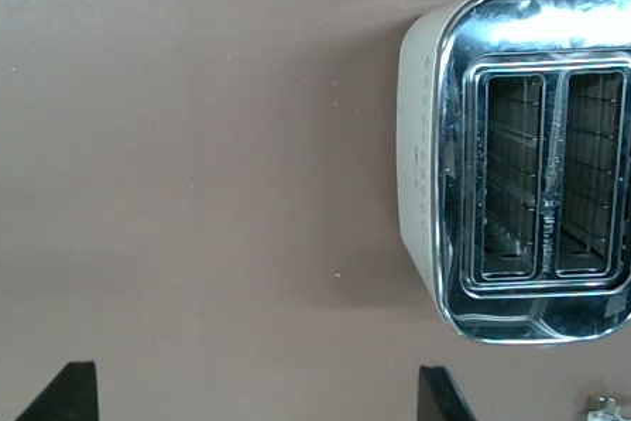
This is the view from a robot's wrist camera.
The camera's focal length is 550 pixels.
[request] How much more forward travel do the fingers need to be level with the toaster? [cm] Leave out the unit.
[reply] 21
[request] Work out how far left or right the toaster is from the claw. [cm] Leave out the unit. Count right as positive.
[reply] 18
